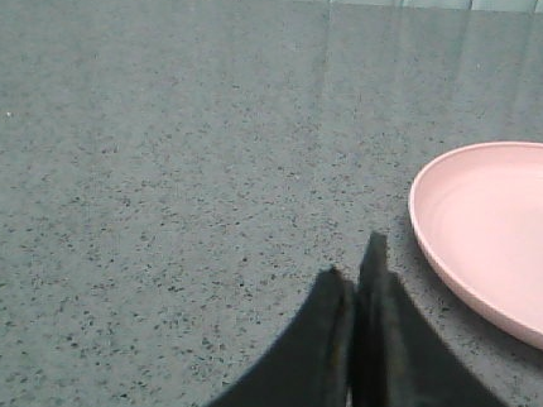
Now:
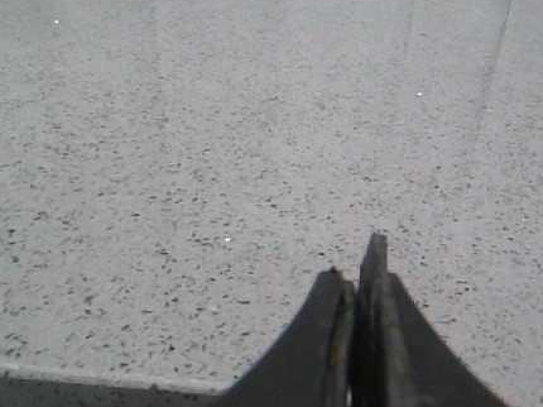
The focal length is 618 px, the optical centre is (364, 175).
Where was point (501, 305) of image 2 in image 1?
out of view
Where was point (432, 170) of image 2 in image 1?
[240, 264]
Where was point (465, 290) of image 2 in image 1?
hidden
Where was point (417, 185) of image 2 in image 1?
[225, 286]
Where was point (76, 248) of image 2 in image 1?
out of view
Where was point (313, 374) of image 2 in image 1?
on the gripper
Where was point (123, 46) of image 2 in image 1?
out of view
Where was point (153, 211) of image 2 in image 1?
out of view
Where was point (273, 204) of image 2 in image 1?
[75, 344]
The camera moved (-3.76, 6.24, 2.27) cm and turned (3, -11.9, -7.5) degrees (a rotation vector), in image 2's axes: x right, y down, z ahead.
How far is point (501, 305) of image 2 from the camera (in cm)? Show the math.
Match in image 1: out of view, so can't triangulate
Depth by eye: about 22.5 cm
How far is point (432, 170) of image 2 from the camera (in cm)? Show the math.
Match in image 1: (240, 264)
Lens distortion: small
Without the rotation = (240, 264) rotated by (-3, 11.9, 7.5) degrees = (357, 287)
Disparity in y = 287 - 170 = 117 px
Pixels from centre = 287 - 175 = 112 px
Depth = (focal length * move down - pixels from centre * move ahead) / disparity = (618 * 6.24 - 112 * 2.27) / 117 = (3856.32 - 254.24) / 117 = 3602.08 / 117 = 30.8 cm
